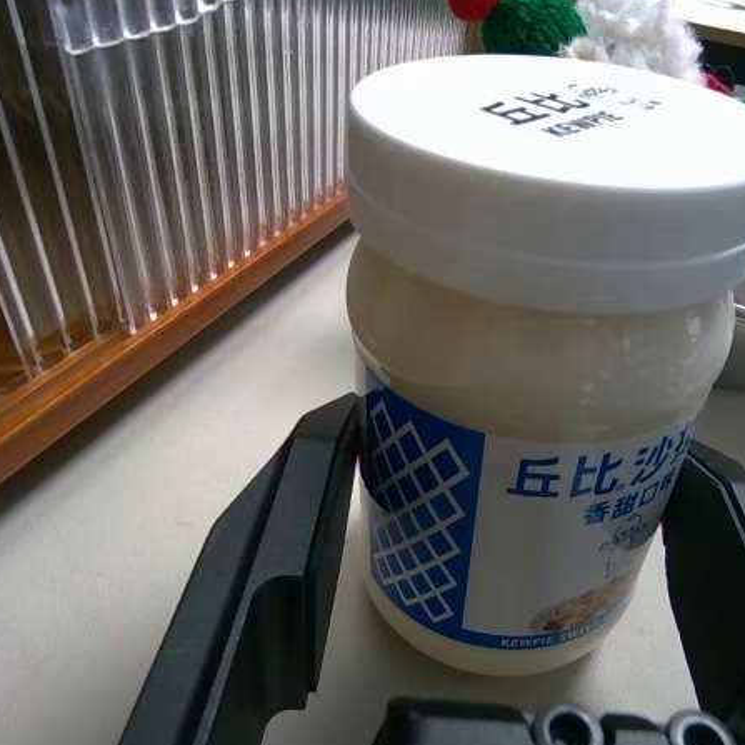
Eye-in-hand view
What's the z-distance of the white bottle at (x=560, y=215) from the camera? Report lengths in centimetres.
6.3 cm.
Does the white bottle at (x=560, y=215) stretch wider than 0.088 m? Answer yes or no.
No.
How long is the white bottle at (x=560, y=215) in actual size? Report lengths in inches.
3.9 in.
